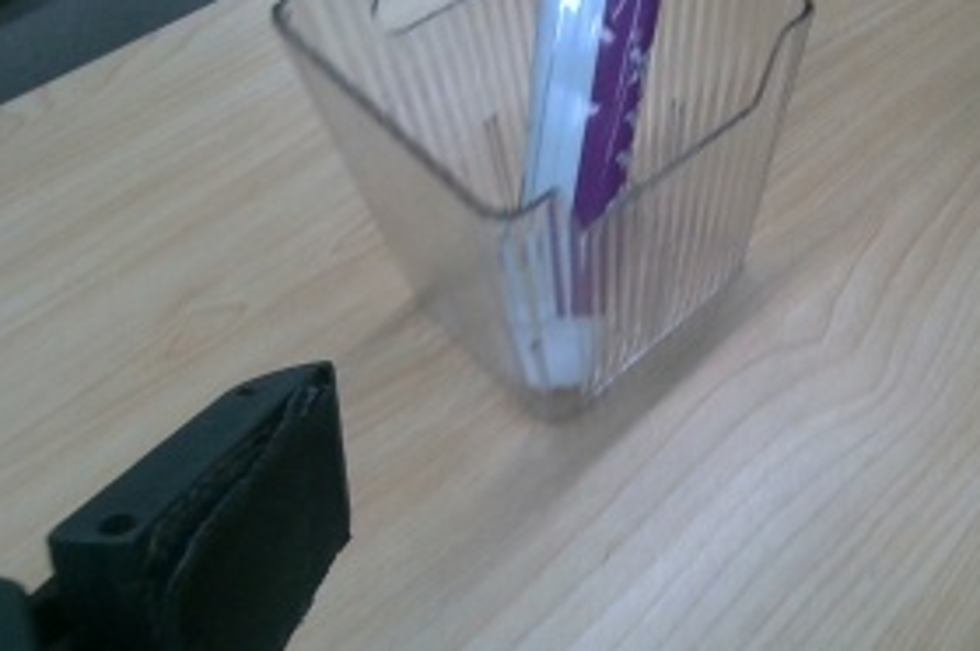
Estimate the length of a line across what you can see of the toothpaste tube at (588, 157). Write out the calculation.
Real size: about 2.8 cm
Endpoints: (530, 148), (627, 163)
Apparent size = sqrt((627 - 530)^2 + (163 - 148)^2) = 98 px
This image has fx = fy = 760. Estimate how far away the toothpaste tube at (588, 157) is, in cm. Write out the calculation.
Depth = focal length * real size / apparent size = 760 * 2.8 / 98 = 21.7 cm
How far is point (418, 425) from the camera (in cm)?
25.0
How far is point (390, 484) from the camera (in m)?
0.238
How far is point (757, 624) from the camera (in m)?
0.212
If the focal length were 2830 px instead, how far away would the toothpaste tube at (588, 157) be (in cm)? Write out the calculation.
Depth = focal length * real size / apparent size = 2830 * 2.8 / 98 = 80.9 cm
